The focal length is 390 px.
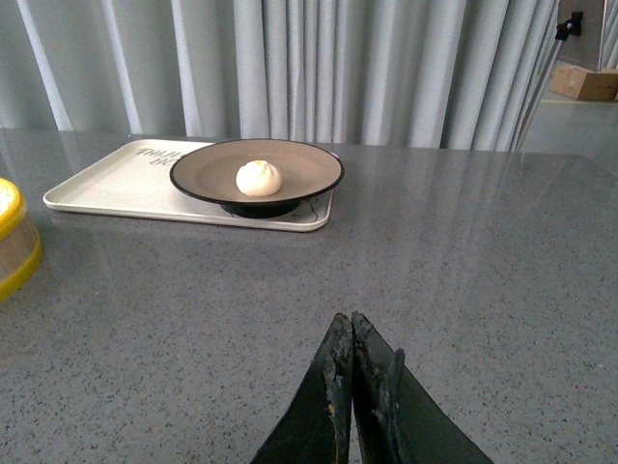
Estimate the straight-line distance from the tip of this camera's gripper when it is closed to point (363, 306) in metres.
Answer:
0.258

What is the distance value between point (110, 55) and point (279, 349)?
27.82 inches

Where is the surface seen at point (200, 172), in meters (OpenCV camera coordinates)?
(-0.148, -0.087, 0.520)

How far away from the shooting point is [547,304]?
36.0 cm

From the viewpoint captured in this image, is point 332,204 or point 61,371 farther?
point 332,204

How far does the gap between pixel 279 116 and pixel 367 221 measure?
0.351 metres

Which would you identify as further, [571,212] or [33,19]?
[33,19]

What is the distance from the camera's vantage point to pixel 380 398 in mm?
69

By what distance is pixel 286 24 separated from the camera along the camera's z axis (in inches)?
25.39

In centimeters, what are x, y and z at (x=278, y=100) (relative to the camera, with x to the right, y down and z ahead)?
(-5.8, -25.6, 71.9)

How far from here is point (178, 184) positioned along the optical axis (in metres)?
0.459

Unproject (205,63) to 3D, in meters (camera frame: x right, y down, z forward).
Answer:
(-0.190, -0.316, 0.696)

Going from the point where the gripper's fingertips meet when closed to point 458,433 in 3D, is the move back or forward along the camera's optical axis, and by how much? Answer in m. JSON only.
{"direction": "back", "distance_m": 0.039}

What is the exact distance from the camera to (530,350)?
310 mm

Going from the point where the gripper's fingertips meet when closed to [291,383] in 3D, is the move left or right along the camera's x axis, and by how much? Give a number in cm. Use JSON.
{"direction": "left", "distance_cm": 2.1}

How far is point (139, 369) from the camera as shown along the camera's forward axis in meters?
0.285

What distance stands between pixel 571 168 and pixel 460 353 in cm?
53.4

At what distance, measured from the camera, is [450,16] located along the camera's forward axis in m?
0.627

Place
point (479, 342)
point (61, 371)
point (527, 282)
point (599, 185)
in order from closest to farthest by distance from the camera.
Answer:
point (61, 371) → point (479, 342) → point (527, 282) → point (599, 185)

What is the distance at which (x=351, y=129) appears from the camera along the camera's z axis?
30.20 inches

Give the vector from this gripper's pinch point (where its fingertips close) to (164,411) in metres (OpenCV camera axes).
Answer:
(-0.105, 0.095, 0.157)

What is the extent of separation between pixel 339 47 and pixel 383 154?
0.658ft

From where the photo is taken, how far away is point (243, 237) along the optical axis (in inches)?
17.64

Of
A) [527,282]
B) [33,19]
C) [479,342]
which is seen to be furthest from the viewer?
[33,19]

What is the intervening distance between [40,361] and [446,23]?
2.343ft

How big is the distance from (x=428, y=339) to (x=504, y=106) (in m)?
0.568

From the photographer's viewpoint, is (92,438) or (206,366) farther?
(206,366)
